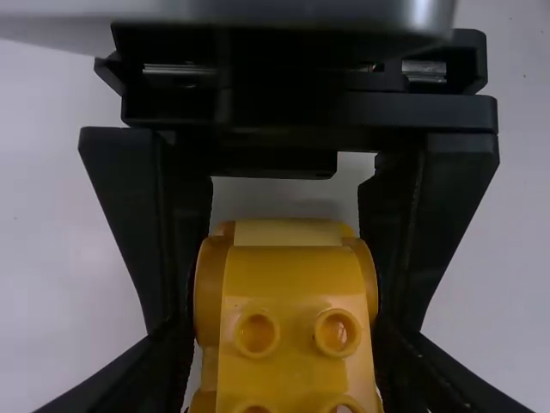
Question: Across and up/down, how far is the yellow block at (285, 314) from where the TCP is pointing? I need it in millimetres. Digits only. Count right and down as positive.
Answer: (+0, -19)

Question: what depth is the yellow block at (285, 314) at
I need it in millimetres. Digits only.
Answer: 75

